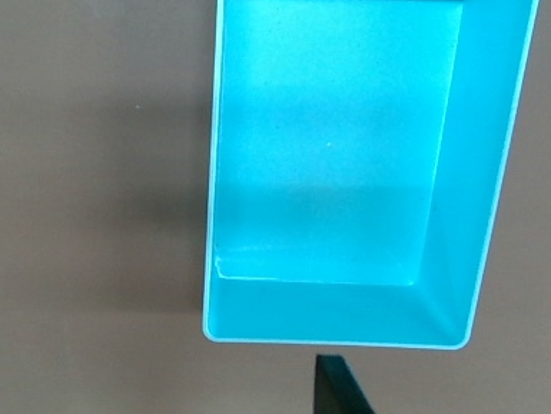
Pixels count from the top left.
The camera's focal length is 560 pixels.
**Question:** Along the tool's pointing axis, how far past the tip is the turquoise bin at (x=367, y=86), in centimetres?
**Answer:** Counting only the direction the gripper points, the turquoise bin at (x=367, y=86) is ahead of the jaw tips by 37.9 centimetres.

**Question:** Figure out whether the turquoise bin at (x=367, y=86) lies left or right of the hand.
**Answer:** In the photo, the turquoise bin at (x=367, y=86) is found to the right of the gripper.

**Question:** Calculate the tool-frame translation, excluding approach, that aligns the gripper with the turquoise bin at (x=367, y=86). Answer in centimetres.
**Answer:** The alignment correction needed for the turquoise bin at (x=367, y=86) in gripper coordinates is 18.1 centimetres right and 9.4 centimetres up.

